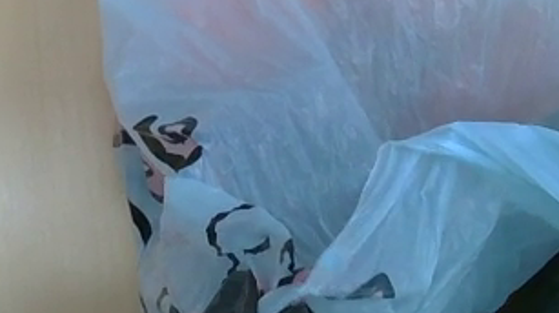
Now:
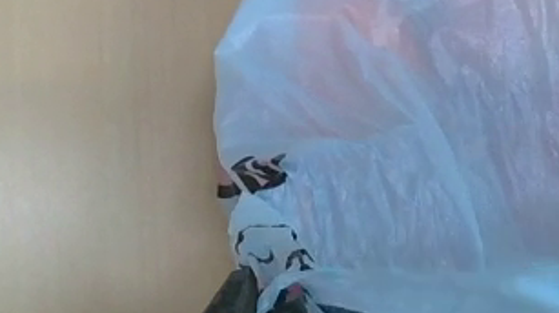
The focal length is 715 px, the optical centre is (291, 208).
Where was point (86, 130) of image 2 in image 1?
[27, 115]
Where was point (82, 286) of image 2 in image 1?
[34, 276]
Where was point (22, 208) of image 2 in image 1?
out of view
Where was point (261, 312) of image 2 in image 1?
on the gripper
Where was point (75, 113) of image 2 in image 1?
[14, 99]
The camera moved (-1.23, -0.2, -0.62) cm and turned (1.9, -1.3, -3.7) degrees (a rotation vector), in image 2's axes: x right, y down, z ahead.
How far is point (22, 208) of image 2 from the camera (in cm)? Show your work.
In image 1: out of view, so can't triangulate
Estimated depth ≈ 27.9 cm
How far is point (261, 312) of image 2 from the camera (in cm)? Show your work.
In image 1: it moves with the camera, so can't triangulate
Estimated depth ≈ 11.9 cm
